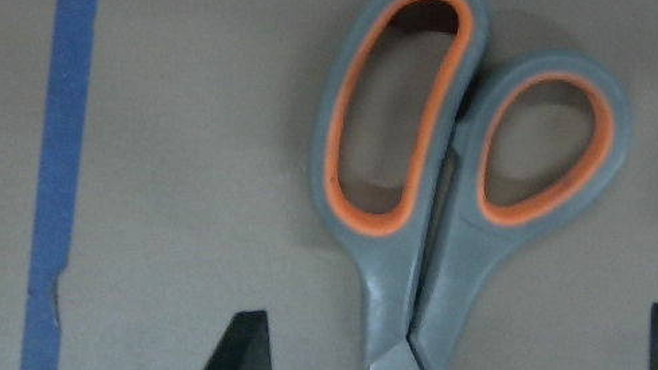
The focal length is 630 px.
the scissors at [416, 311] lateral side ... Left
